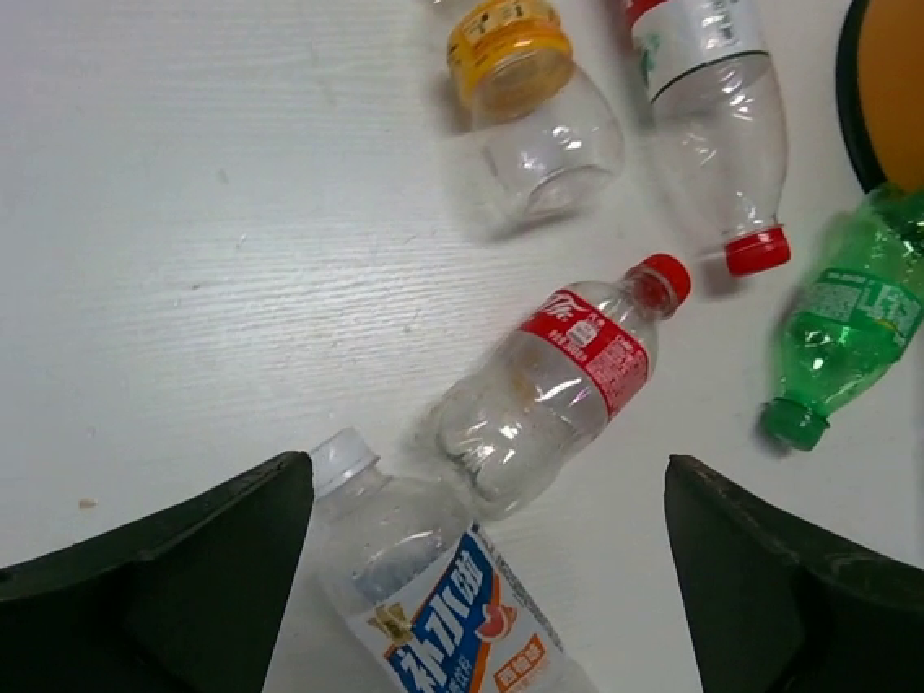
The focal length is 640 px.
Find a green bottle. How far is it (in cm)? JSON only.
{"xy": [854, 321], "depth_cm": 33.6}
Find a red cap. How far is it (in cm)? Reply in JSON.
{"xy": [765, 251], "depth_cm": 32.6}
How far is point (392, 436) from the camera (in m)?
0.304
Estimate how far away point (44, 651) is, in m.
0.065
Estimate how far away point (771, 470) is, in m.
0.370
